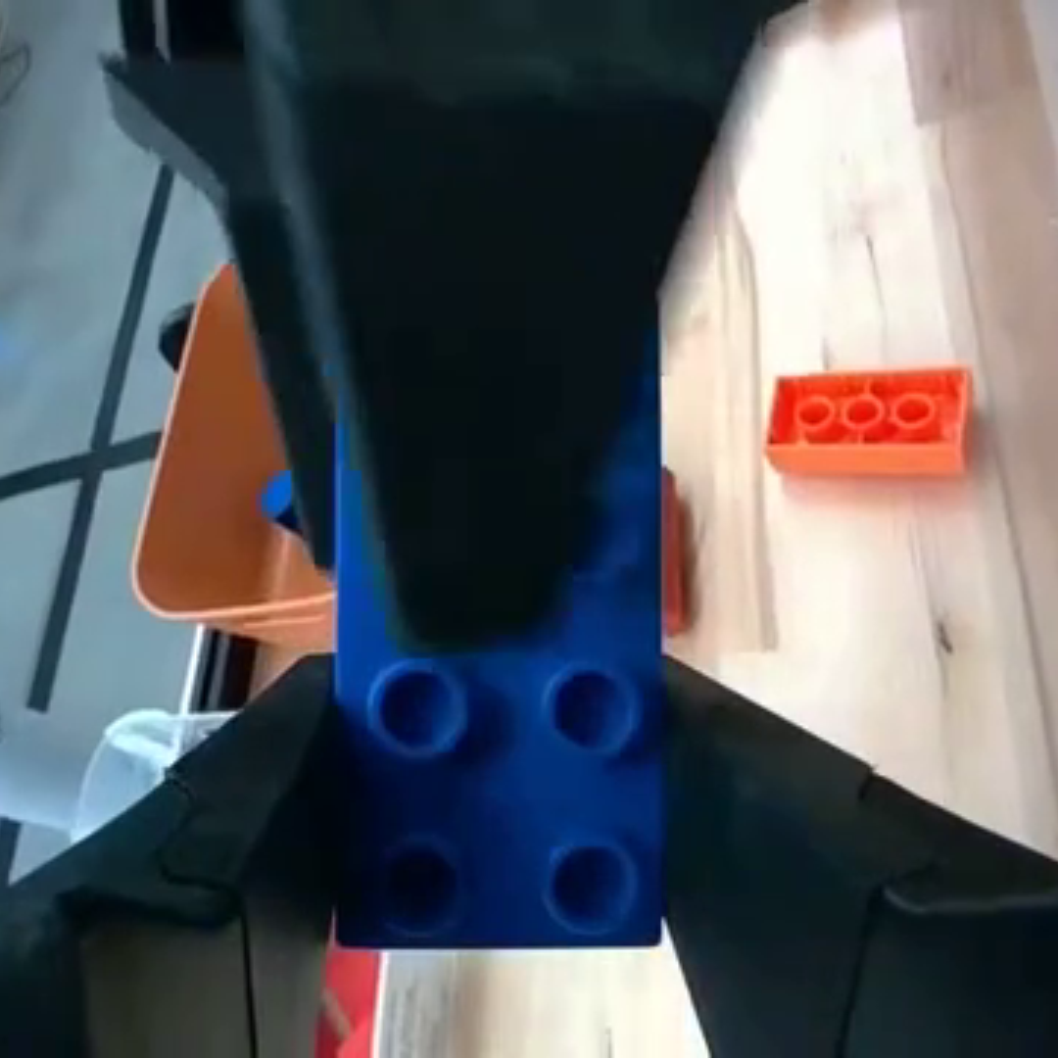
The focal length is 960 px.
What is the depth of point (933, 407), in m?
0.318
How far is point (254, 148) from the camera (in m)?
0.128
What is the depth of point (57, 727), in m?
1.517
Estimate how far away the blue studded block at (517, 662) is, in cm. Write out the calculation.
True span ≈ 3.0 cm
Edge pixels: (336, 665), (659, 661)
Span in pixels = √((659 - 336)² + (665 - 661)²) = 323 px
Distance = focal length · true span / span in pixels = 960 · 3.0 / 323 = 8.9 cm
